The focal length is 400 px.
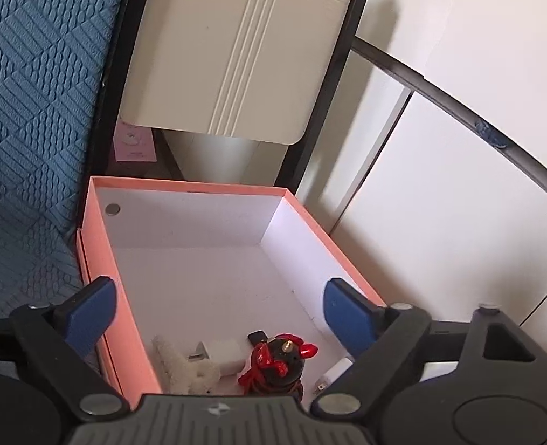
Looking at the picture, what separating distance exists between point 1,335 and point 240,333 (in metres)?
0.465

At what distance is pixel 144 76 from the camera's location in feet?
1.478

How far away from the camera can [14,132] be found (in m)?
0.423

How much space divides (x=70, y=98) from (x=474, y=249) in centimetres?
59.7

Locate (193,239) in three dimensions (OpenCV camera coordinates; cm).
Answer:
(-12.3, 2.6, 61.2)

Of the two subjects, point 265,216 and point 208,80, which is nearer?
point 208,80

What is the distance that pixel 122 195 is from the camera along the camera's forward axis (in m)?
0.501

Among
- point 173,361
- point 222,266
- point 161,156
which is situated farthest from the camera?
point 161,156

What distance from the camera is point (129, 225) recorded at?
1.759ft

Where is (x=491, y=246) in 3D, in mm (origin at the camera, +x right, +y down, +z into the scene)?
(323, 40, 532)

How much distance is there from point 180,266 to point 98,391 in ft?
1.730

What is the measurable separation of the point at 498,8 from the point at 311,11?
29.7 centimetres

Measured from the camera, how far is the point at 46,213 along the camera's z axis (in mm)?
502

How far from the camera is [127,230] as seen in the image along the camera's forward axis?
0.540 m

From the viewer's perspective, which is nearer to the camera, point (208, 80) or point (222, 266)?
point (208, 80)

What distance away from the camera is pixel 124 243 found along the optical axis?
0.551 meters

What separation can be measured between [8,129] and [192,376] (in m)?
0.373

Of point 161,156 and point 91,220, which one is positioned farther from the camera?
point 161,156

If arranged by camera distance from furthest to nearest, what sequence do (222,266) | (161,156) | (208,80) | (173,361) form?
(161,156) → (222,266) → (208,80) → (173,361)

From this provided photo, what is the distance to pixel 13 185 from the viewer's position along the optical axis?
0.458 m

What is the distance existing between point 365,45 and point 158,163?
869mm

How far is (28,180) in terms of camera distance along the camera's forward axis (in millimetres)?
467

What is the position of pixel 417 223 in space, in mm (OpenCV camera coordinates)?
(237, 5, 632)
